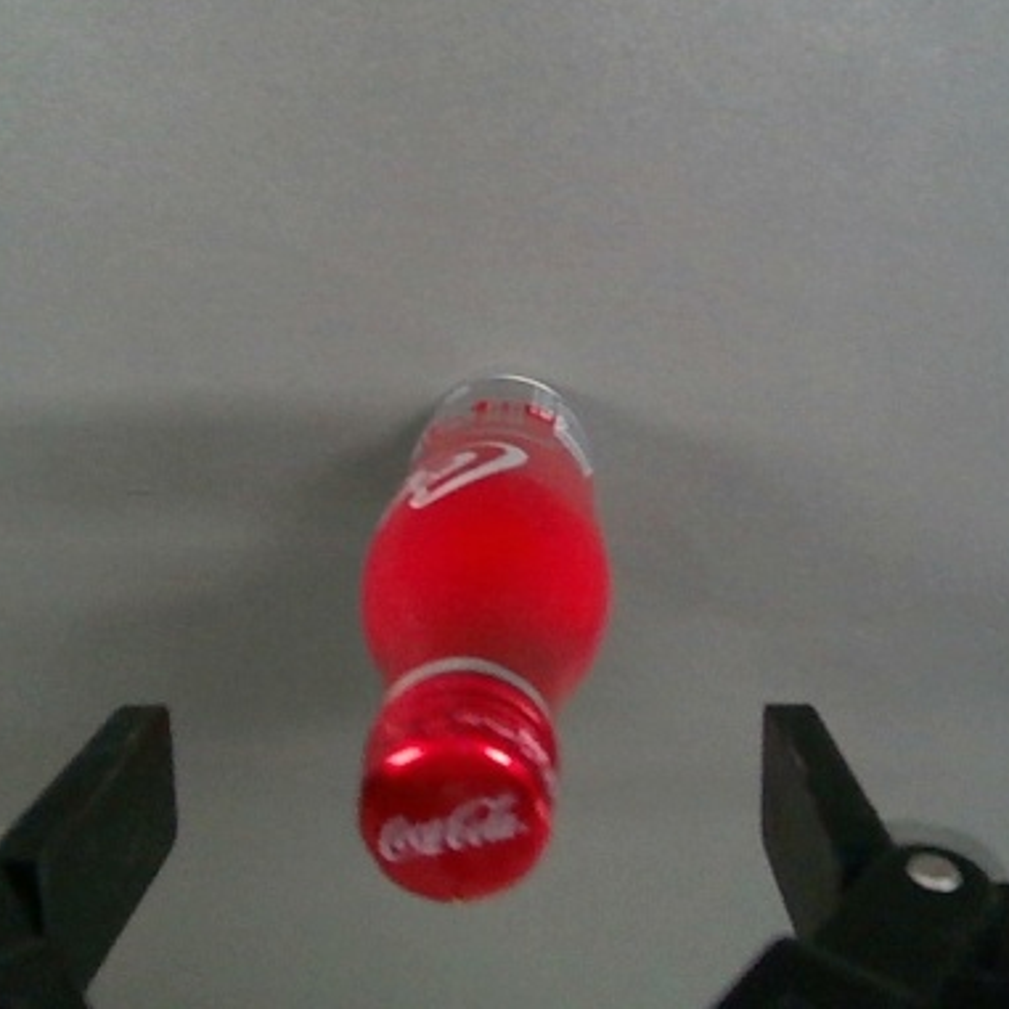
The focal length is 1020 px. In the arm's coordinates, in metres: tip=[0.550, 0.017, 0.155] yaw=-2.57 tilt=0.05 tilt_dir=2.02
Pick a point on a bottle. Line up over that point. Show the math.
Bottle: at (488, 560)
Spot straight below the gripper: (456, 725)
Gap right in the image ≈ 0.004 m
Gap up in the image ≈ 0.016 m
Image right, in the arm's axes = (cos(yaw), sin(yaw)) = (cos(-2.57), sin(-2.57)) = (-0.841, -0.541)
Image up, in the arm's axes = (-sin(yaw), cos(yaw)) = (0.541, -0.841)
Move = gap right × image right + gap up × image up = 0.004 × (-0.841, -0.541) + 0.016 × (0.541, -0.841) = (0.005, -0.016) m
New position = tip + move = (0.550, 0.017) + (0.005, -0.016) = (0.555, 0.001) m
Length of the move = √(0.005² + (-0.016)²) = 0.017 m
Lined up before moving (within 0.02 m)? 0.017 < 0.02, so yes
